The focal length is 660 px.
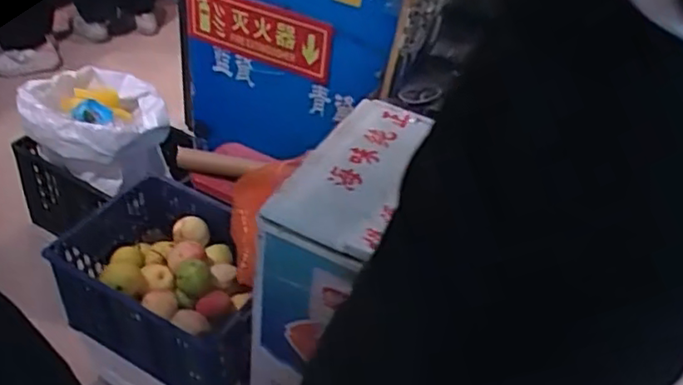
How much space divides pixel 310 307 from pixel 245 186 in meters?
0.450

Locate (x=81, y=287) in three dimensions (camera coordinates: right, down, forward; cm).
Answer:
(-50.5, 18.3, 128.2)

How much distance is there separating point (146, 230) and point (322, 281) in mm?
725

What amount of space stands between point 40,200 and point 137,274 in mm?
680

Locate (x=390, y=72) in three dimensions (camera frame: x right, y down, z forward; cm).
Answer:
(9.8, -23.8, 132.1)

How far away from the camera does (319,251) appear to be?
3.095 feet

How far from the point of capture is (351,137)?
109.8cm

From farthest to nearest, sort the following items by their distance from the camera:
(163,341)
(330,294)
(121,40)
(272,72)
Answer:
(121,40), (272,72), (163,341), (330,294)

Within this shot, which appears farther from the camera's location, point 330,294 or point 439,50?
point 439,50

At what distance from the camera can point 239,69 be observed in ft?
4.514

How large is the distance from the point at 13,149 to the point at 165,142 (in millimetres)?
398

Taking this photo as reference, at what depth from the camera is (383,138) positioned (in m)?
1.148

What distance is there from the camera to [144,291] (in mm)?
1300

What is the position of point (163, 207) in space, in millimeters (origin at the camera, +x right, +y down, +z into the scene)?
(-404, 35, 1501)

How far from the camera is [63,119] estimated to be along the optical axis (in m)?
1.582

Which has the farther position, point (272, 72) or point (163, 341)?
point (272, 72)

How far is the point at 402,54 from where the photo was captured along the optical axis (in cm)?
124.7

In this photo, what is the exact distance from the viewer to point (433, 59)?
141.2 cm

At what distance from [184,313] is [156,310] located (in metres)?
0.056

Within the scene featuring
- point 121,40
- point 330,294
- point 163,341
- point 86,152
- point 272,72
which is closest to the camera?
point 330,294

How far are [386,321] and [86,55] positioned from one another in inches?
80.51

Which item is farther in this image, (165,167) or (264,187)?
(165,167)

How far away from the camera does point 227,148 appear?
1445 millimetres
